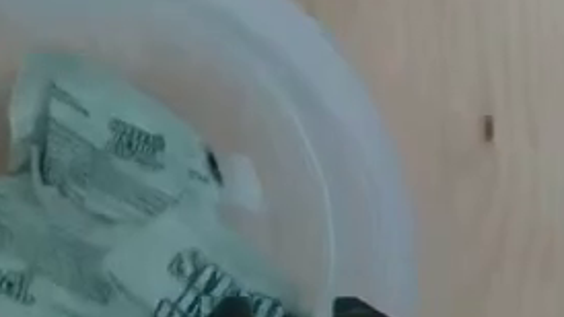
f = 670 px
the point at (311, 1) observed depth: 0.156 m
the point at (536, 270)–the frame held green-white packets at pixel (46, 227) distance: 0.132 m
the frame held green-white packets at pixel (46, 227) camera distance: 0.117 m
the point at (229, 141) depth from viewpoint: 0.150 m
depth reading for the point at (536, 270): 0.185 m
